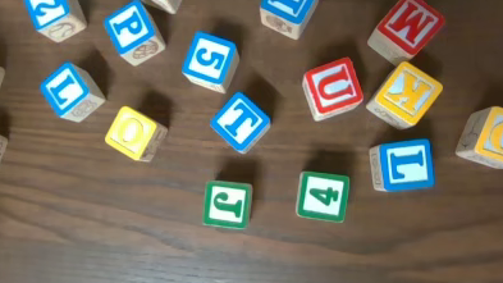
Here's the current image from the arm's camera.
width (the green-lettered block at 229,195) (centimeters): 3.0
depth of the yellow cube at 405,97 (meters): 0.260
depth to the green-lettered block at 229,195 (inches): 11.1
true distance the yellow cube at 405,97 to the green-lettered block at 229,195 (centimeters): 12.7
